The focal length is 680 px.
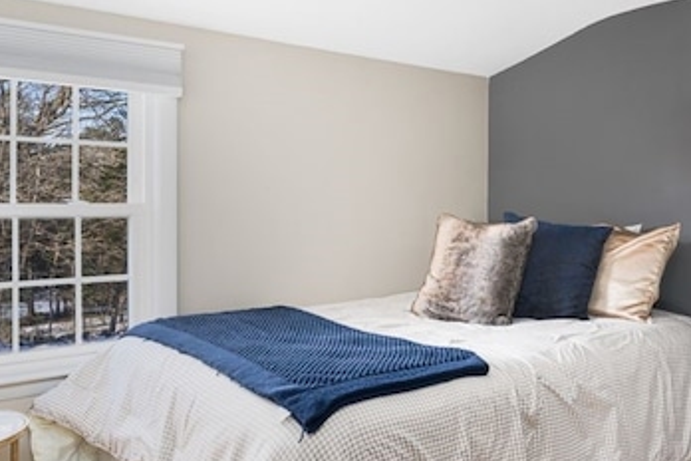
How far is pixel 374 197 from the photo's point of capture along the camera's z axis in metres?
3.59

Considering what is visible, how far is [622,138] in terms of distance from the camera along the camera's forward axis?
10.3 feet

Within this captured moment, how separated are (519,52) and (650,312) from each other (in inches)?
63.8

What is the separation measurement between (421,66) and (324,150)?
2.53ft

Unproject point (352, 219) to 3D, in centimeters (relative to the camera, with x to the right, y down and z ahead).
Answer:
(5, -6, 352)

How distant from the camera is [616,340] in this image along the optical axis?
236cm

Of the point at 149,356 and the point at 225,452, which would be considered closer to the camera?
the point at 225,452

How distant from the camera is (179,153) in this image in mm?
3043

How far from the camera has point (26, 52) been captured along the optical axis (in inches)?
106

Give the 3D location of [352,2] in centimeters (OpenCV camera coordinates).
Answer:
(4, -99, 294)

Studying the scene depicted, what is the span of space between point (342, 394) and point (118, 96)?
1.88m

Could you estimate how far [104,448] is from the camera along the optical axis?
8.05 feet

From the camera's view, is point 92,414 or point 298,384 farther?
point 92,414

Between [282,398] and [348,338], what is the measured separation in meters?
0.67

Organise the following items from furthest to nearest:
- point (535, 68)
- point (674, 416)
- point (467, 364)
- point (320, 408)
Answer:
point (535, 68) → point (674, 416) → point (467, 364) → point (320, 408)

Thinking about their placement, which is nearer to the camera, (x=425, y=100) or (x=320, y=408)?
(x=320, y=408)

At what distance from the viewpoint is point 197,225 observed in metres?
3.10

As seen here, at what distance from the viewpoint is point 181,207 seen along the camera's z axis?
3.06 metres

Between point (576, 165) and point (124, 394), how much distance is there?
2308mm

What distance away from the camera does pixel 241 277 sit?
3.22 metres

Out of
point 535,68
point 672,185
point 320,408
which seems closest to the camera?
point 320,408

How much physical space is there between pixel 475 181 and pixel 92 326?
212cm

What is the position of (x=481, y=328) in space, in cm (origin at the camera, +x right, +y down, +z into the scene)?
(54, 39, 264)
